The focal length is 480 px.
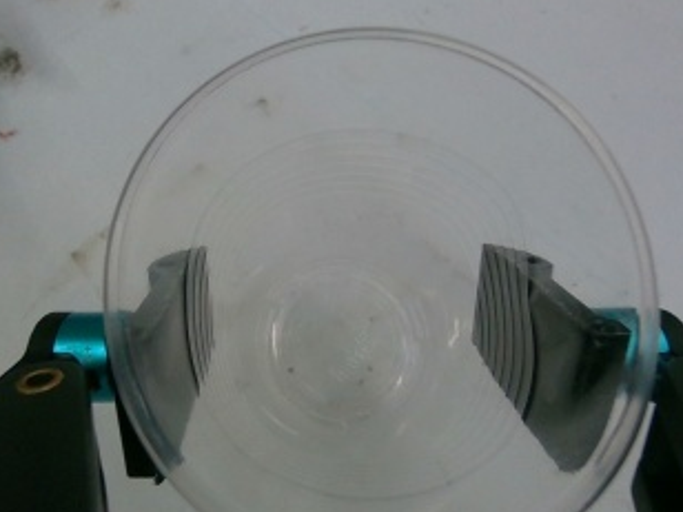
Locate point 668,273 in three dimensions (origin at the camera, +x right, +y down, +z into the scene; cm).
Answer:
(13.0, 0.7, 20.6)

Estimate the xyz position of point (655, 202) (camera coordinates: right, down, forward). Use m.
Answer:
(0.133, -0.023, 0.220)

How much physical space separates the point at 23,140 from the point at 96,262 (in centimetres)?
9.1

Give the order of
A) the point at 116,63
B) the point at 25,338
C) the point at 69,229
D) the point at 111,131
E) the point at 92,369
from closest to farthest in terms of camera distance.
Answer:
the point at 92,369
the point at 25,338
the point at 69,229
the point at 111,131
the point at 116,63

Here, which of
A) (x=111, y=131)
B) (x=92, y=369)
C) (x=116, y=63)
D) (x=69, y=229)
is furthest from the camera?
(x=116, y=63)

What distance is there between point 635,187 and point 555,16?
0.361ft

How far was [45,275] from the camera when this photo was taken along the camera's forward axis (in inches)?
7.94

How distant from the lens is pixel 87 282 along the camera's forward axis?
200mm

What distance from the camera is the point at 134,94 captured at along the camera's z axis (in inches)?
9.77

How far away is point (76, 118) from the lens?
0.792 feet

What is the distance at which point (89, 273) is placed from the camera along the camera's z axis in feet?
0.664

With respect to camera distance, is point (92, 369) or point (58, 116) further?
point (58, 116)

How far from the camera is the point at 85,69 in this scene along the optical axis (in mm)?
257

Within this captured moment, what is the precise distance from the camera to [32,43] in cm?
26.7

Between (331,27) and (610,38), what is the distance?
145mm

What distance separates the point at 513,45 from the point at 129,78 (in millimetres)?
206

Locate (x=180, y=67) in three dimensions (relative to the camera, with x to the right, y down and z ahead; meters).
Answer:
(-0.088, -0.104, 0.257)

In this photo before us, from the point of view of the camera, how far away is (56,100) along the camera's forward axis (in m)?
0.247

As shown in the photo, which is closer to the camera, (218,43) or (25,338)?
(25,338)

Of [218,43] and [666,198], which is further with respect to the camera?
[218,43]

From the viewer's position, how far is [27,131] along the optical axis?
0.238 meters

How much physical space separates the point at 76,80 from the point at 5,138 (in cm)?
4.9
